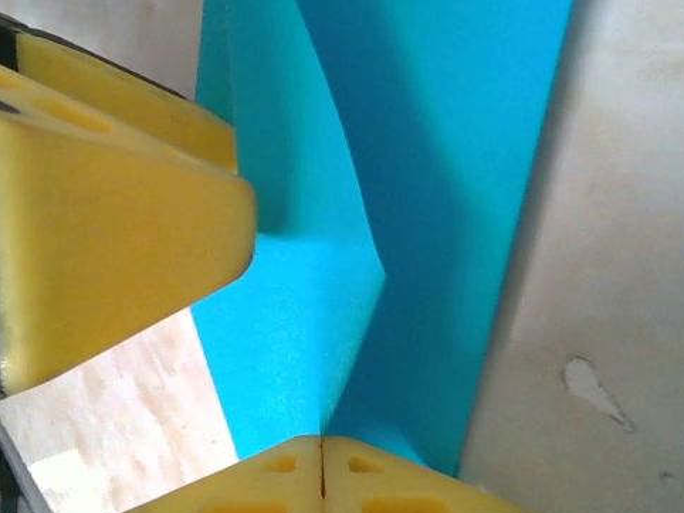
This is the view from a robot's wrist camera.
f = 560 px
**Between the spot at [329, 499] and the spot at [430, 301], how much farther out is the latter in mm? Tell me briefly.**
Depth-wise, the spot at [430, 301] exceeds the spot at [329, 499] by 25 mm.

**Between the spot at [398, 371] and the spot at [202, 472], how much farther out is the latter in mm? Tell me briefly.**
Depth-wise, the spot at [202, 472] exceeds the spot at [398, 371] by 61 mm.

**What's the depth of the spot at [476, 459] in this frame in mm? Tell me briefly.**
The distance from the camera to the spot at [476, 459] is 96 mm.

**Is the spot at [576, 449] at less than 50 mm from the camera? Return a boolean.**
false

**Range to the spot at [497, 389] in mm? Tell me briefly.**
In this image, the depth of the spot at [497, 389] is roughly 92 mm.

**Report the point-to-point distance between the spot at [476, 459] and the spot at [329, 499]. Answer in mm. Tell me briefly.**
Taking depth into account, the spot at [476, 459] and the spot at [329, 499] are 36 mm apart.

